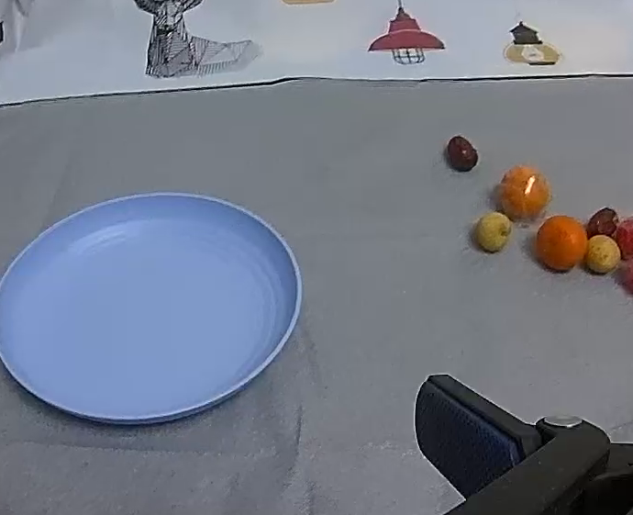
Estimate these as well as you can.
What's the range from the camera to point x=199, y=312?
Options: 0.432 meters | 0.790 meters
0.432 meters

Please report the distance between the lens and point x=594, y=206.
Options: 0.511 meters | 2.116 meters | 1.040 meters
0.511 meters

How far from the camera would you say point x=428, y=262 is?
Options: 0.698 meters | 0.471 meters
0.471 meters

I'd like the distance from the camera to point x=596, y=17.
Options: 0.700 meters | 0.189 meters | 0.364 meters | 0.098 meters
0.700 meters

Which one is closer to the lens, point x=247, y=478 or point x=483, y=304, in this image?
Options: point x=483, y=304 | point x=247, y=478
point x=247, y=478

